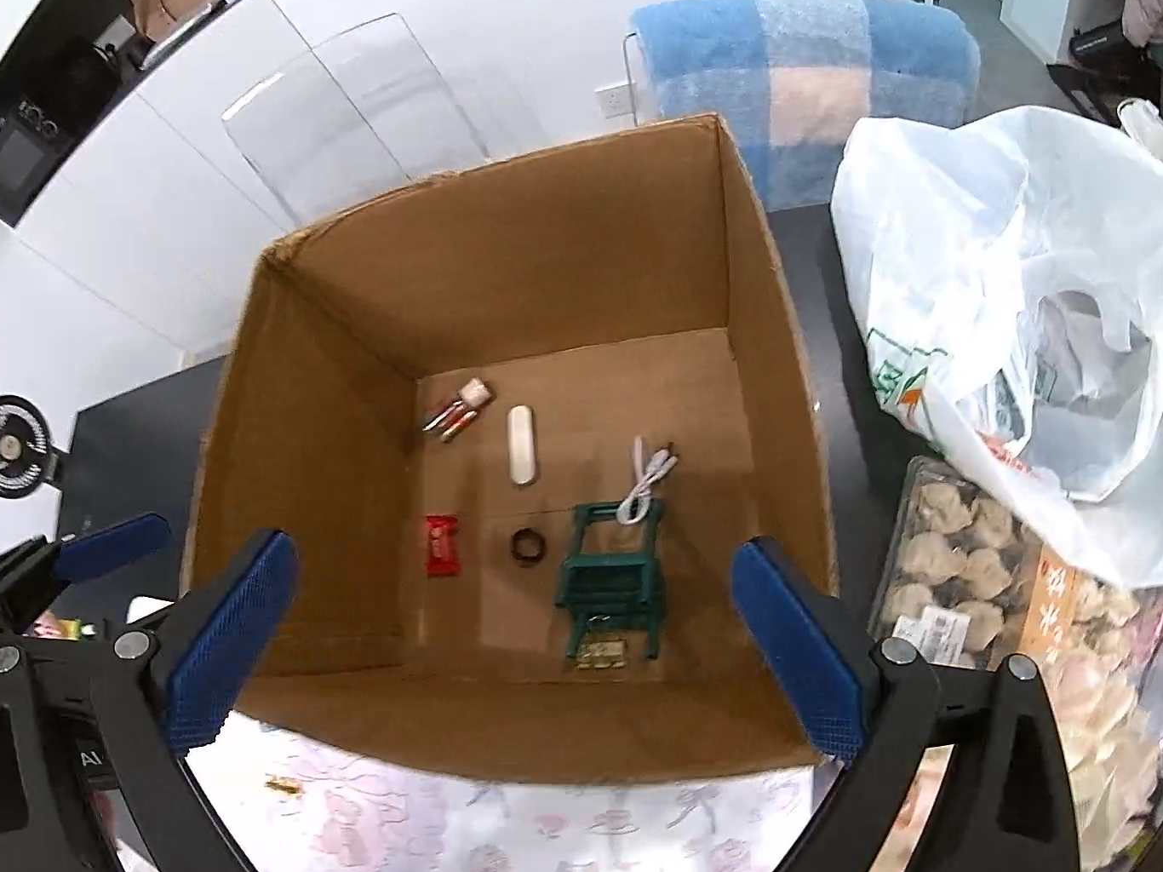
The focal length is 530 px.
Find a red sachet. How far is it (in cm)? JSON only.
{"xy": [443, 547], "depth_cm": 35.2}
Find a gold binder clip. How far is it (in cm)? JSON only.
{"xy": [602, 652], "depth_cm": 29.7}
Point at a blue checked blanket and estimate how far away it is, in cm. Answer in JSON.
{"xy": [799, 77], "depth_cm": 35.5}
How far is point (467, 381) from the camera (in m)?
0.388
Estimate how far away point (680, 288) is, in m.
0.300
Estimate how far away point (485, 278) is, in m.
0.294
